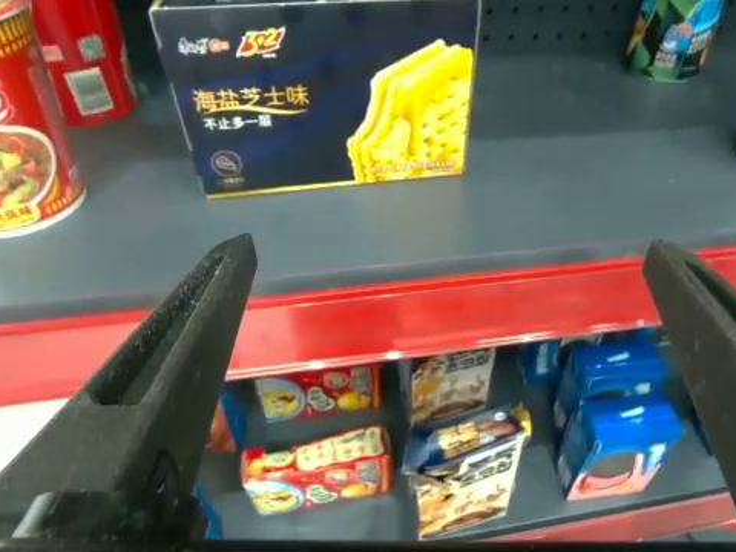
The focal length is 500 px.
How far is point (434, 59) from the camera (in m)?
0.26
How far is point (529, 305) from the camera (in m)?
0.26
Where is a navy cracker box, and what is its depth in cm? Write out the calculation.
Position in the image: (327, 92)
Edges: (174, 98), (471, 98)
Size in pixels = 471 - 174 = 297 px
Physical size ≈ 15.6 cm
Distance from the camera = focal length × physical size / size in pixels = 500 × 15.6 / 297 = 26.3 cm
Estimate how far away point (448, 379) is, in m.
0.59
